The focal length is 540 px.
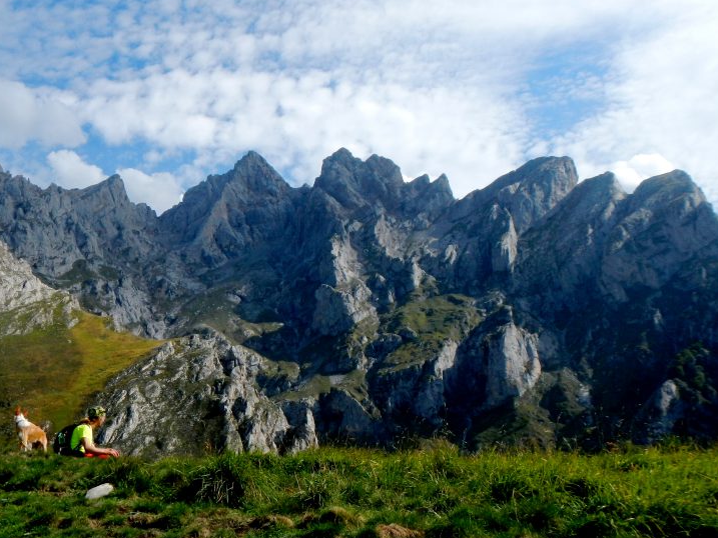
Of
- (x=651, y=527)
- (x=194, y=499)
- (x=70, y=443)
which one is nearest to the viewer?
(x=651, y=527)

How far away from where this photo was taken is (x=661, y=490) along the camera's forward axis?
43.5ft

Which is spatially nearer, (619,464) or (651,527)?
(651,527)

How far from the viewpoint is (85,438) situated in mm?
22926

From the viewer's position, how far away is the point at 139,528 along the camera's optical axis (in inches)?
516

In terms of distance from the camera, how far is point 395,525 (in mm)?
12736

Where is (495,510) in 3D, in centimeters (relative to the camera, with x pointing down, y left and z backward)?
(560, -305, -1348)

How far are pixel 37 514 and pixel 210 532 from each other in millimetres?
5104

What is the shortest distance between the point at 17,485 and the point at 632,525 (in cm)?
1712

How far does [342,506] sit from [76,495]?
8.26m

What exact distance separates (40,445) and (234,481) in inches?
676

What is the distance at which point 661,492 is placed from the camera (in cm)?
1312

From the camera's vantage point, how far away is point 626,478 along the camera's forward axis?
14207 millimetres

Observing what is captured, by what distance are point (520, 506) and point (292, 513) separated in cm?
549

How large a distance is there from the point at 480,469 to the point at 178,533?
8576 millimetres

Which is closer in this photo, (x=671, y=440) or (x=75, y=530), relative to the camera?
(x=75, y=530)

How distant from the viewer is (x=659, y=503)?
12691 mm

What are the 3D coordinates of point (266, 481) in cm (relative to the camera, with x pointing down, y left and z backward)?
(608, 274, -1570)

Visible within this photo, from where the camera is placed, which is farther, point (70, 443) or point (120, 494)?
point (70, 443)

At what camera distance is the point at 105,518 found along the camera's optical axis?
13.7 metres

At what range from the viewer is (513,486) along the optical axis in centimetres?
1498

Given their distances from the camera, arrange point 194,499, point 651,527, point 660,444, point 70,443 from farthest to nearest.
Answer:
point 70,443, point 660,444, point 194,499, point 651,527

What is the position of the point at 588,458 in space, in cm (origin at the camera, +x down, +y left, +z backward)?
(540, -643, -1680)
